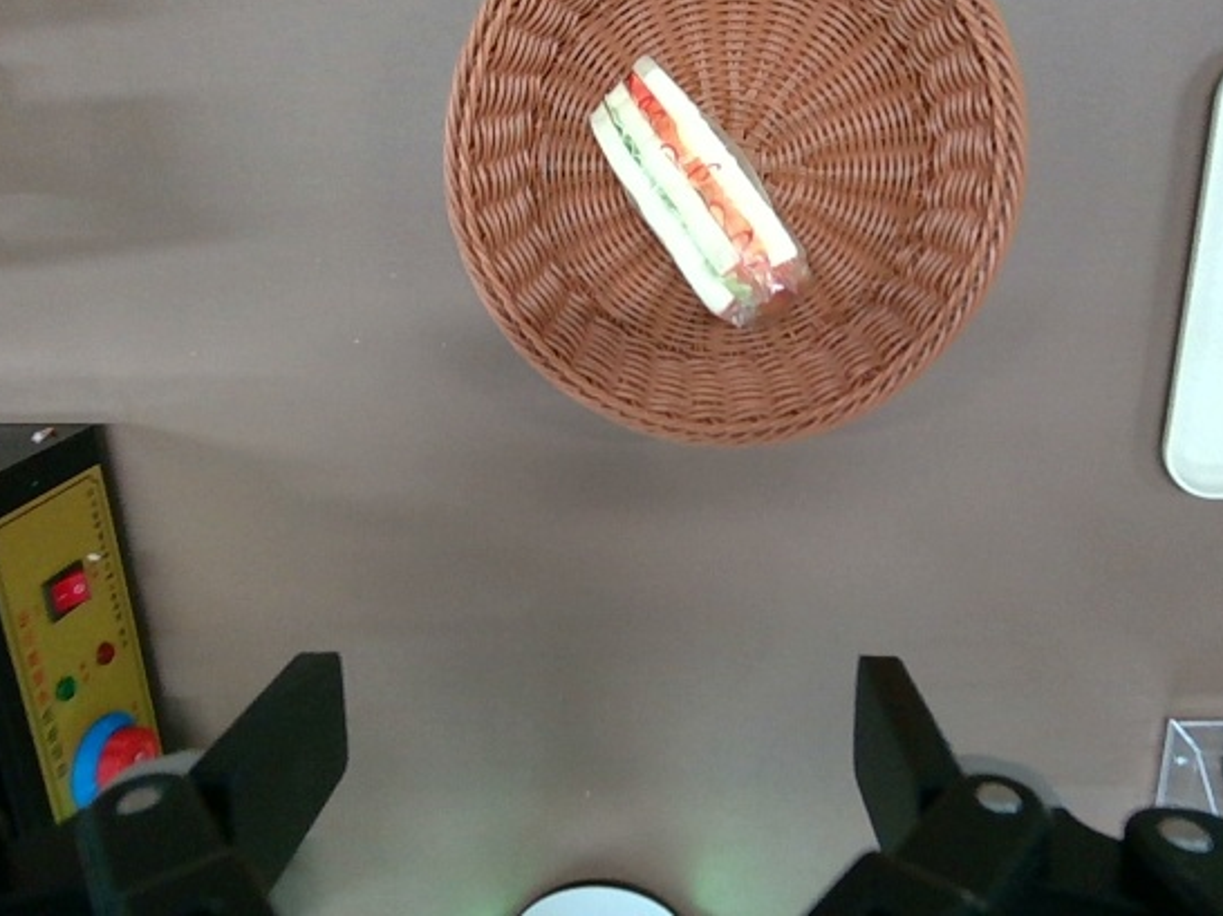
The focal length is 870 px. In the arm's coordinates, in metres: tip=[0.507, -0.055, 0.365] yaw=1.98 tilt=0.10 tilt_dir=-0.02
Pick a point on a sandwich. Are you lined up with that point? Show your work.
Sandwich: pixel (693, 187)
Where the gripper would land: (673, 322)
Offset right in the picture: about 0.014 m
Offset up in the picture: about 0.079 m
Picture right, in the arm's axes = (cos(yaw), sin(yaw)) = (cos(1.98), sin(1.98)) = (-0.398, 0.917)
Picture up, in the arm's axes = (-sin(yaw), cos(yaw)) = (-0.917, -0.398)
Move = offset right * picture right + offset up * picture up = 0.014 * (-0.398, 0.917) + 0.079 * (-0.917, -0.398) = (-0.078, -0.019) m
New position = tip + move = (0.507, -0.055) + (-0.078, -0.019) = (0.429, -0.074) m
Distance to move = sqrt((-0.078)^2 + (-0.019)^2) = 0.080 m
Lined up (within 0.02 m)? 0.080 >= 0.02, so no
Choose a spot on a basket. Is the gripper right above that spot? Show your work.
Basket: pixel (733, 144)
Where the gripper would land: (673, 322)
Offset right in the picture: about 0.033 m
Offset up in the picture: about 0.099 m
Picture right, in the arm's axes = (cos(yaw), sin(yaw)) = (cos(1.98), sin(1.98)) = (-0.398, 0.917)
Picture up, in the arm's axes = (-sin(yaw), cos(yaw)) = (-0.917, -0.398)
Move = offset right * picture right + offset up * picture up = 0.033 * (-0.398, 0.917) + 0.099 * (-0.917, -0.398) = (-0.104, -0.009) m
New position = tip + move = (0.507, -0.055) + (-0.104, -0.009) = (0.403, -0.064) m
Distance to move = sqrt((-0.104)^2 + (-0.009)^2) = 0.104 m
Lined up (within 0.02 m)? 0.104 >= 0.02, so no
